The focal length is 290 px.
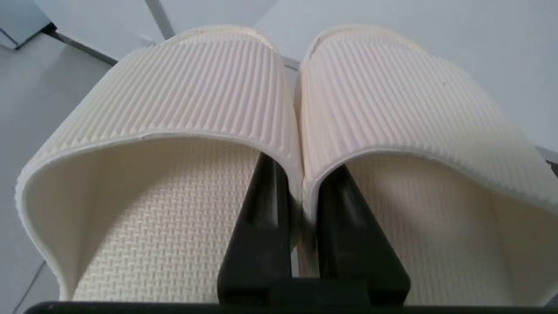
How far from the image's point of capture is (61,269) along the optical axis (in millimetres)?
113

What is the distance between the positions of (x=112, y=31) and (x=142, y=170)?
1382 millimetres

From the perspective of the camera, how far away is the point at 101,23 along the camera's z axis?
122.2 centimetres

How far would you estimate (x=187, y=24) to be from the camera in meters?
0.89

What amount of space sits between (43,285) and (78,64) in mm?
1145

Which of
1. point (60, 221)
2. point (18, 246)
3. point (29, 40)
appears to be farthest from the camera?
point (29, 40)

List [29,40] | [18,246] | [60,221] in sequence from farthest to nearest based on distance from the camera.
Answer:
[29,40] → [18,246] → [60,221]

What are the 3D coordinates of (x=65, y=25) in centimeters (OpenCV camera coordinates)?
(-109.2, -66.6, 146.9)

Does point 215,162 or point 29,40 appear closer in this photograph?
point 215,162

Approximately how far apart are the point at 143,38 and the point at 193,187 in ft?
3.97

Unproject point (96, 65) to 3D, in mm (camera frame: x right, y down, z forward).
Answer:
(-1008, -495, 1584)

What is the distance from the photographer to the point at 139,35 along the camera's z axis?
1131 mm

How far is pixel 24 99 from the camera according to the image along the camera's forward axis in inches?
60.69

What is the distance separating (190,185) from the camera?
0.449 ft

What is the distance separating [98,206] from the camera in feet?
0.43

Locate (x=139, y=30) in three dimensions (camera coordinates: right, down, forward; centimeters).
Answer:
(-52.8, -47.5, 109.2)

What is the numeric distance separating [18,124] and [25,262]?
0.75 meters

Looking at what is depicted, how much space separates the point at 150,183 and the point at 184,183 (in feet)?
0.05

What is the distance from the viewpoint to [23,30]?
5.312ft

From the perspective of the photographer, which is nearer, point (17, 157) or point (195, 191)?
point (195, 191)

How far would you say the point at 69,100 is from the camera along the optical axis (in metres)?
1.50

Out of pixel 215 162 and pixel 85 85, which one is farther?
pixel 85 85

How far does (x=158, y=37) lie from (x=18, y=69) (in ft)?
3.93
